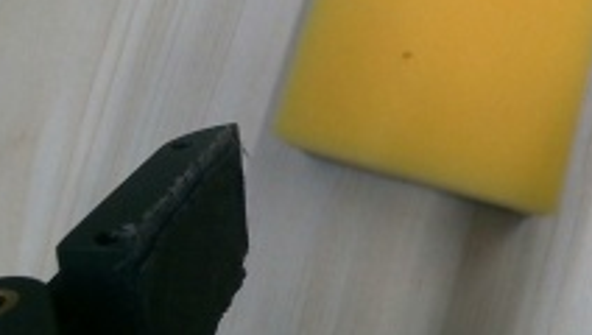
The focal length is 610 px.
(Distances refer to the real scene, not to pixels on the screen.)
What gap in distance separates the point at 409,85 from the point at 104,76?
10.3 cm

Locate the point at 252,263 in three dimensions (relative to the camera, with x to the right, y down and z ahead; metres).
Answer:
(-0.011, 0.027, 0.183)

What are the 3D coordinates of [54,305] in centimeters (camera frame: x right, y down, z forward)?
(-2.5, 1.4, 7.1)

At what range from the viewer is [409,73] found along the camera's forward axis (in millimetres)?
141

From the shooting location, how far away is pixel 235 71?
0.620 ft

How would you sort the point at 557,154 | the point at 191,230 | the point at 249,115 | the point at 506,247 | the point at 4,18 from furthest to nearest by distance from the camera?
1. the point at 4,18
2. the point at 249,115
3. the point at 506,247
4. the point at 557,154
5. the point at 191,230

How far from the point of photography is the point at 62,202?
198mm

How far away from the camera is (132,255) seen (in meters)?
0.070

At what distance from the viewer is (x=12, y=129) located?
0.670 feet

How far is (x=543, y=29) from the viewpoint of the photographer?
135mm

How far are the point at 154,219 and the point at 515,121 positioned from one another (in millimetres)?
90

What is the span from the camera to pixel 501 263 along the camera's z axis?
0.165 meters

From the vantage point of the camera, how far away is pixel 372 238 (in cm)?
17.5

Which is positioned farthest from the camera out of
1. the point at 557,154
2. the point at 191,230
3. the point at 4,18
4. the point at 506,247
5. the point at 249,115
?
the point at 4,18

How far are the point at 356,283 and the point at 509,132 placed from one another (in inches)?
2.58

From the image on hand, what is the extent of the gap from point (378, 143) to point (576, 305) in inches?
2.95

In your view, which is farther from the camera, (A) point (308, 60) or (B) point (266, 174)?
(B) point (266, 174)

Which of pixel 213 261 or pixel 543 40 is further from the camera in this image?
pixel 543 40

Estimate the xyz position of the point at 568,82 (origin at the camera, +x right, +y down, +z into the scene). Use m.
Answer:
(0.063, -0.020, 0.133)

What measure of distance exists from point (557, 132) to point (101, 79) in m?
0.137

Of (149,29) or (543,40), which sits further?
(149,29)

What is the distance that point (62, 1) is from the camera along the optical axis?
205 millimetres
